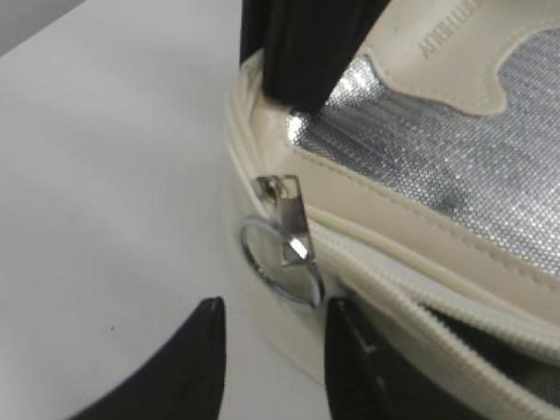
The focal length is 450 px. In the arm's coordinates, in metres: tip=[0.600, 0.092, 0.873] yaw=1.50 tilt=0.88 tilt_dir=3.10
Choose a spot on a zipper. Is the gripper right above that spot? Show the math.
Zipper: pixel (404, 278)
Going straight down, the gripper lands at: (279, 397)
Gap right in the image ≈ 0.031 m
Gap up in the image ≈ 0.010 m
Image right, in the arm's axes = (cos(yaw), sin(yaw)) = (cos(1.50), sin(1.50)) = (0.071, 0.997)
Image up, in the arm's axes = (-sin(yaw), cos(yaw)) = (-0.997, 0.071)
Move = gap right × image right + gap up × image up = 0.031 × (0.071, 0.997) + 0.010 × (-0.997, 0.071) = (-0.008, 0.032) m
New position = tip + move = (0.600, 0.092) + (-0.008, 0.032) = (0.592, 0.124) m
Length of the move = √((-0.008)² + 0.032²) = 0.033 m
Lined up (within 0.02 m)? 0.033 ≥ 0.02, so no
